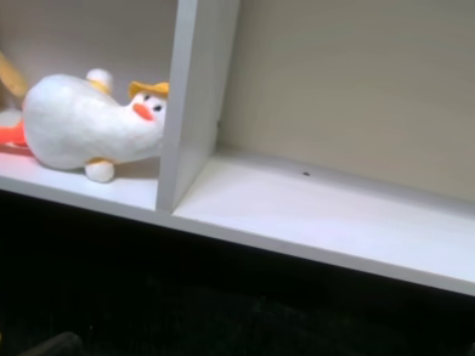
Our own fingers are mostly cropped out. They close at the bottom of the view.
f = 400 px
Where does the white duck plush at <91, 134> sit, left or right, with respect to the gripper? Left
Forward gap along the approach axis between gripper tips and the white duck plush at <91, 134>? About 231 millimetres
